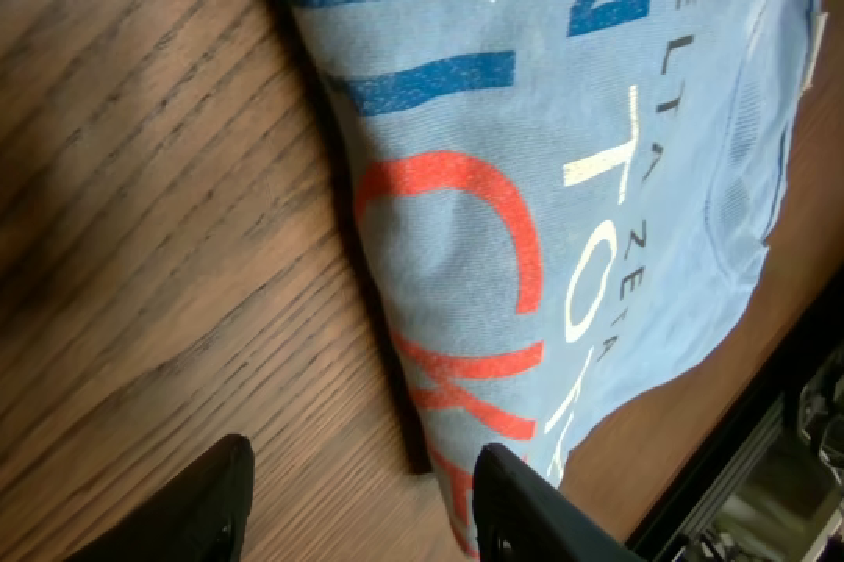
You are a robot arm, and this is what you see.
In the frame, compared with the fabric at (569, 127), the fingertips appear lower.
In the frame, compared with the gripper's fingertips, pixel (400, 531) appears lower.
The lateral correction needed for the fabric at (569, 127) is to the right.
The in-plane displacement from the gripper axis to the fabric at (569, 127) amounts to 0.048 metres right and 0.053 metres up.
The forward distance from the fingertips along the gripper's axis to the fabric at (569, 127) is 0.053 metres.
